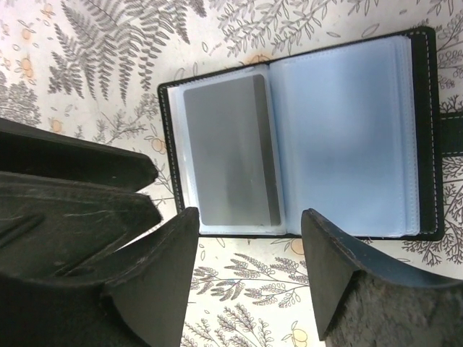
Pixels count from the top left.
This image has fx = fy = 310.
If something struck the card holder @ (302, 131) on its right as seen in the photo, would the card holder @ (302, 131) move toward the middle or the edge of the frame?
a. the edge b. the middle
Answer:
b
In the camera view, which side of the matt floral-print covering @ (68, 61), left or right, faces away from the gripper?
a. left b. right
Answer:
a
